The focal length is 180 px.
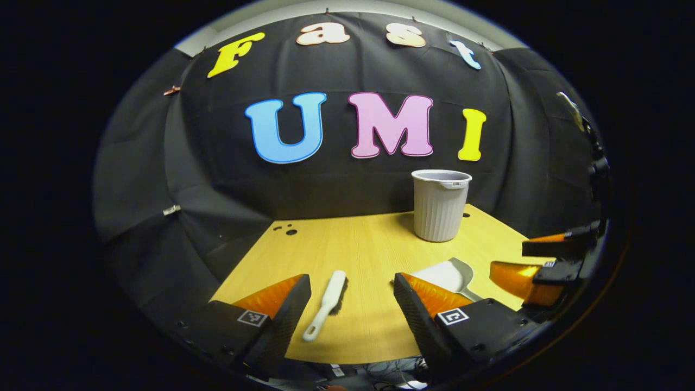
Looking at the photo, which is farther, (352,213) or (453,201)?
(352,213)

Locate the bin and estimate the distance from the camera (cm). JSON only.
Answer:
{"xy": [438, 205], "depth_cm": 52.7}

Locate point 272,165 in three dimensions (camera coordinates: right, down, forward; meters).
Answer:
(-0.347, -0.178, 0.741)

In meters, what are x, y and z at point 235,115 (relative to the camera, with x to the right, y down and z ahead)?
(-0.530, -0.448, 0.609)

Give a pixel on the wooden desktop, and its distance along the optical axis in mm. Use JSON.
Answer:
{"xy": [369, 250], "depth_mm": 596}

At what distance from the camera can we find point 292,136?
68.2 cm

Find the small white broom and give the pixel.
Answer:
[326,304]

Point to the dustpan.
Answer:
[448, 274]

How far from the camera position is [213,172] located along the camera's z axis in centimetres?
71.0

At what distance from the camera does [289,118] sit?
2.134 feet

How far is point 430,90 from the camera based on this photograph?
60.2 centimetres

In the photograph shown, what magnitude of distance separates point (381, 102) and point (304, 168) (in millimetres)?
485

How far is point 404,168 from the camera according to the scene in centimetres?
78.1

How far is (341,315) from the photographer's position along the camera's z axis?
325mm

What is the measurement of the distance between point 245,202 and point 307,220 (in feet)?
1.172

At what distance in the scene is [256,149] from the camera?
27.27 inches

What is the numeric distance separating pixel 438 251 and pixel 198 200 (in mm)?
1135

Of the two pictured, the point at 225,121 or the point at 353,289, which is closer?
the point at 353,289

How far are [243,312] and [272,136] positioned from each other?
771mm

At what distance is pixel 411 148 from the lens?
2.389ft

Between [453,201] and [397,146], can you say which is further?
[397,146]
